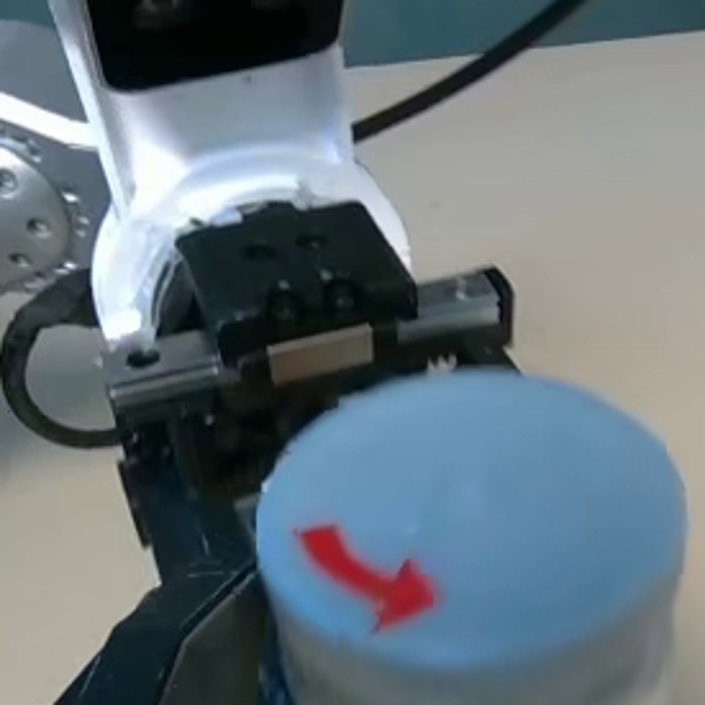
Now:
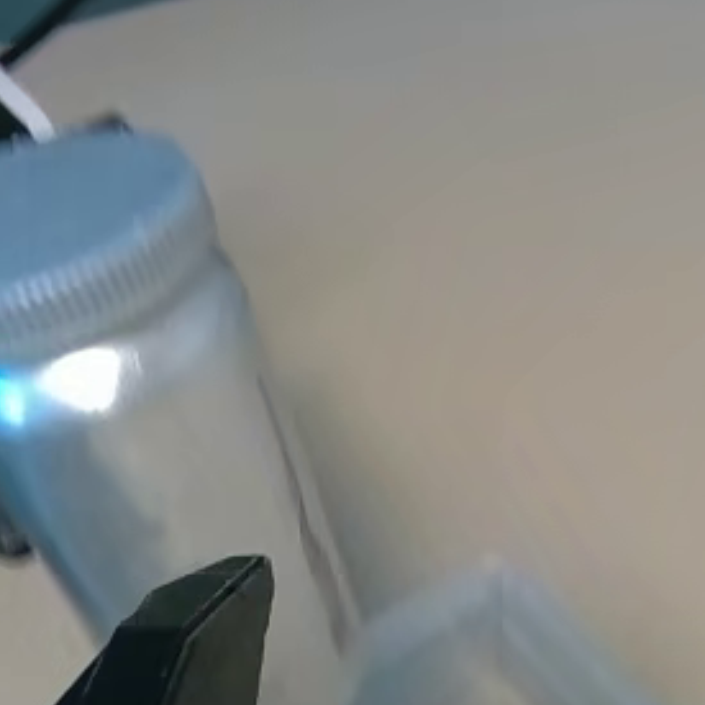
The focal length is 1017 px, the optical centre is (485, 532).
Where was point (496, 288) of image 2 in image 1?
out of view
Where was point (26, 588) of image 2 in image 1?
hidden
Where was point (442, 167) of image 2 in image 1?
out of view
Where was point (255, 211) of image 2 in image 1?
[549, 287]
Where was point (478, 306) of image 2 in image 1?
out of view
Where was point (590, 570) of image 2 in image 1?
out of view
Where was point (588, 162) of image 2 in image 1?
out of view
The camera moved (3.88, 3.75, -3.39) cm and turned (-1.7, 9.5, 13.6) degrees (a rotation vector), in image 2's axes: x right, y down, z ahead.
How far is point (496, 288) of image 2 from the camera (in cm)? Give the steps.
Same point in image 1: out of view, so can't triangulate
Estimated depth ≈ 46.4 cm
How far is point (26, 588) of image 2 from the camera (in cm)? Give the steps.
Same point in image 1: hidden, so can't triangulate
Estimated depth ≈ 35.5 cm
